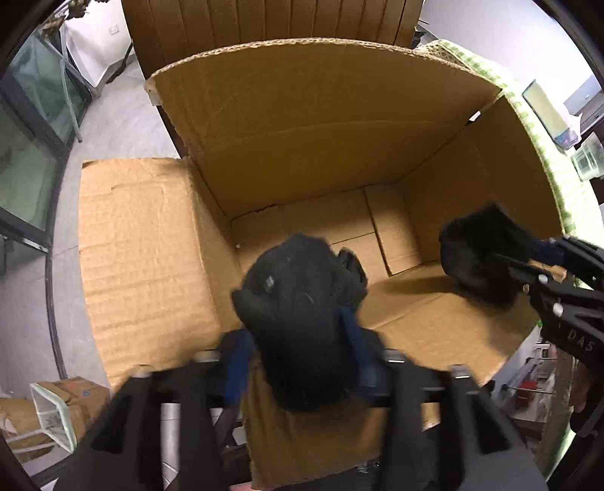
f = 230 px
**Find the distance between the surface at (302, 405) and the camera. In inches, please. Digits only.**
3.8

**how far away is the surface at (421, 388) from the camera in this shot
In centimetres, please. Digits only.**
6.1

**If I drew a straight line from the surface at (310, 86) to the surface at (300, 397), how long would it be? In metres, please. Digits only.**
0.183

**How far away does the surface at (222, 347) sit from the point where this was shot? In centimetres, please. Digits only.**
9.2

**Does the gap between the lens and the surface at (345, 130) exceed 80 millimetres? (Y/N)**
Y

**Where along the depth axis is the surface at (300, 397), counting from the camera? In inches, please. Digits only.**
3.7

